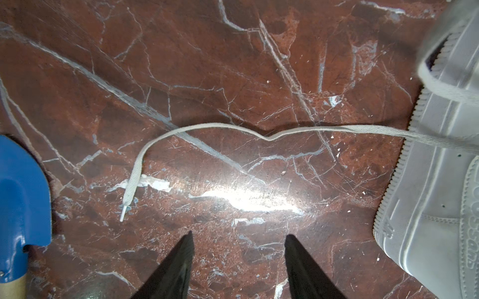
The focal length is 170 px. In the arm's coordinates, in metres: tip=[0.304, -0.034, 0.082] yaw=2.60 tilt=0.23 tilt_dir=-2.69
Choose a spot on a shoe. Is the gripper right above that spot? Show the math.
Shoe: at (426, 221)
Where the gripper would land: (227, 181)
Gap right in the picture ≈ 0.181 m
Gap up in the picture ≈ -0.029 m
Picture right, in the arm's axes = (cos(yaw), sin(yaw)) = (cos(2.60), sin(2.60)) = (-0.857, 0.516)
Picture up, in the arm's axes = (-sin(yaw), cos(yaw)) = (-0.516, -0.857)
Move = gap right × picture right + gap up × picture up = 0.181 × (-0.857, 0.516) + (-0.029) × (-0.516, -0.857) = (-0.140, 0.118) m
Goal = tip + move = (0.304, -0.034) + (-0.140, 0.118) = (0.164, 0.084) m
Length of the move = √((-0.140)² + 0.118²) = 0.183 m
Lined up (within 0.02 m)? 0.183 ≥ 0.02, so no
